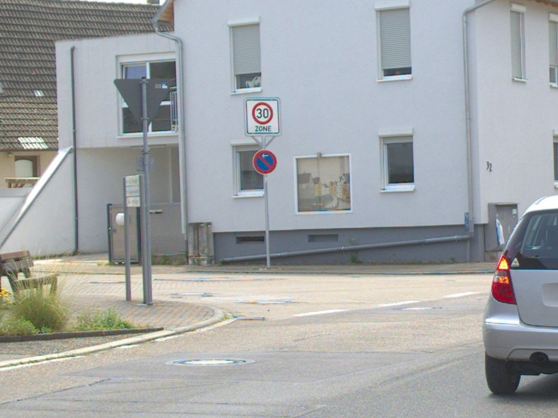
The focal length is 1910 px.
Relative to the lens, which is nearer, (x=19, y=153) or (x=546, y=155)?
(x=546, y=155)

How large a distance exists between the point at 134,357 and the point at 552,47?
30515 millimetres

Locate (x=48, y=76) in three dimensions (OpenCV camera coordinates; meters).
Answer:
(-8.30, -4.76, 69.37)

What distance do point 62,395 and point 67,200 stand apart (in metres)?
42.9

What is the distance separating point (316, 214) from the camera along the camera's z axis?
155 feet

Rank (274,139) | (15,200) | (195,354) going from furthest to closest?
1. (15,200)
2. (274,139)
3. (195,354)

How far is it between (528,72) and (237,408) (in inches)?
1296

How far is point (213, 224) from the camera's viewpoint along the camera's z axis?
160 ft

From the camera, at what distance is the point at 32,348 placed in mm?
19787

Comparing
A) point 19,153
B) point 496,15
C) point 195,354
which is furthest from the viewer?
point 19,153

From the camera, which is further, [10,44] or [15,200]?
[10,44]

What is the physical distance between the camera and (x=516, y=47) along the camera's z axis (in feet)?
149

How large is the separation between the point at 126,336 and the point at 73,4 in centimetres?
5205

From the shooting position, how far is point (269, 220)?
48.0 metres

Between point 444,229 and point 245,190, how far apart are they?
586 centimetres

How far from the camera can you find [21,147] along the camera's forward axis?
65671 mm

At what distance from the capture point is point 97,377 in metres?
16.6

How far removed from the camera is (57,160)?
67790 millimetres

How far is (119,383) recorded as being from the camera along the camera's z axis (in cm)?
1620

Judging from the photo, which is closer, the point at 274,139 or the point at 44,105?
the point at 274,139

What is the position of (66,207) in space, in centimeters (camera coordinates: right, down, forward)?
(-641, -4, 5806)

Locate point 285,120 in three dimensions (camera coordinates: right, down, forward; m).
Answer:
(0.17, -2.11, 45.83)

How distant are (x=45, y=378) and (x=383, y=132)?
98.5 ft
